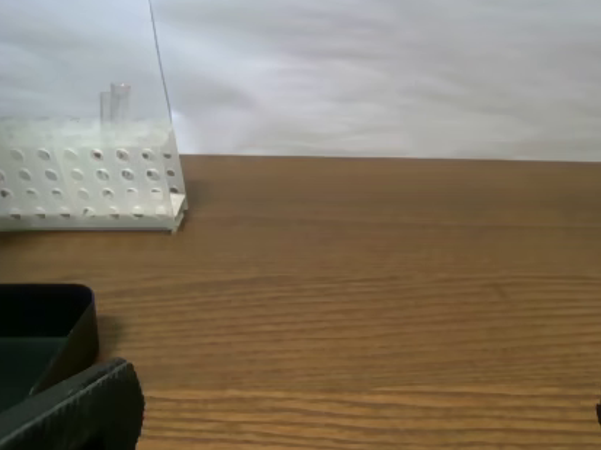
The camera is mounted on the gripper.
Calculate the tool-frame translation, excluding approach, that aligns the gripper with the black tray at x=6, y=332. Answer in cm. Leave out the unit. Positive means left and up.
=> [+25.7, -13.9]
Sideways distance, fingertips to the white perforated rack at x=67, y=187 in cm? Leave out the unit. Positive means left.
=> +28.4
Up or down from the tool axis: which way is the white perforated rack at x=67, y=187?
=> down
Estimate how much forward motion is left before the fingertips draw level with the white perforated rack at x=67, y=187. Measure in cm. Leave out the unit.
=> 33.0
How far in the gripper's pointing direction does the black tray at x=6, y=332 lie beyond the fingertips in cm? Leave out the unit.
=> 18.3
